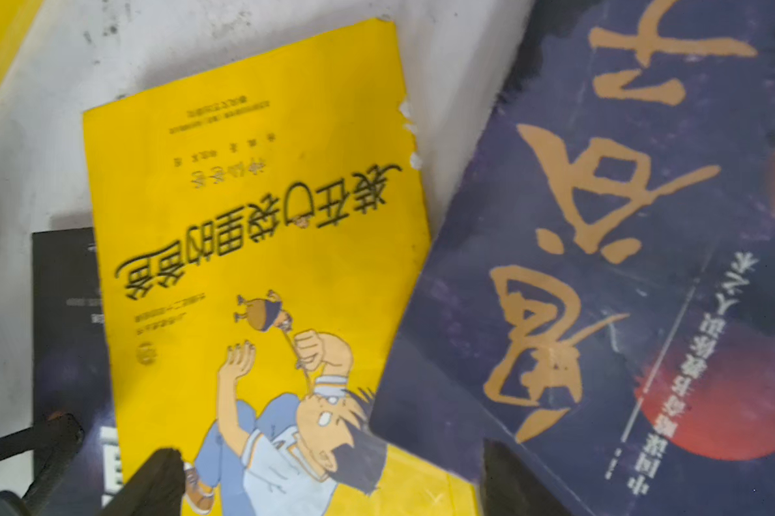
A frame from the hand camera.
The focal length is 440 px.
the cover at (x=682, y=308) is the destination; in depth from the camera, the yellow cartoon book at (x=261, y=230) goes closer
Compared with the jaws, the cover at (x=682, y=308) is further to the right in the image.
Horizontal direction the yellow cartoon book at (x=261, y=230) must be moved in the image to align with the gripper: right.
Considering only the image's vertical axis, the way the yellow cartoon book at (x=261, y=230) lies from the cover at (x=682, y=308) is up.
